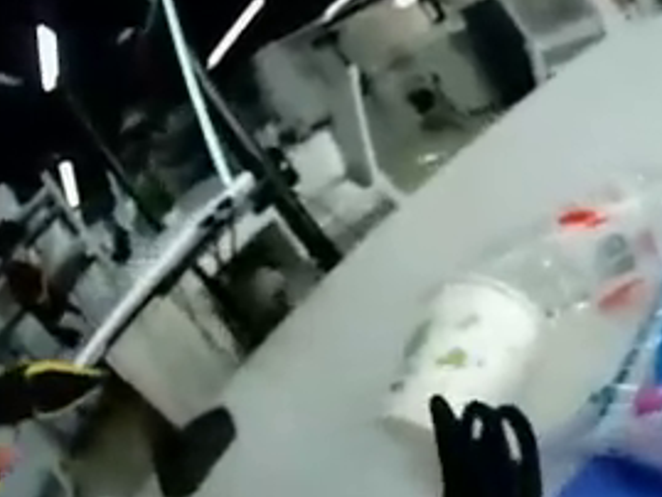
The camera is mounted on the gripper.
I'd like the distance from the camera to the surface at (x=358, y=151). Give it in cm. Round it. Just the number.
163

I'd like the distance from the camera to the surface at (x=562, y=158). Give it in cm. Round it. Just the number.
48

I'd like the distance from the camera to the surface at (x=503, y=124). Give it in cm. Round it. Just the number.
70

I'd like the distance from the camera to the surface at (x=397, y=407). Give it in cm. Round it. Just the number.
23

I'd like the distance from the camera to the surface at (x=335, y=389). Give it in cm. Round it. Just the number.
38

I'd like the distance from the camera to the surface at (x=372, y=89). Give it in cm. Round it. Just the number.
450

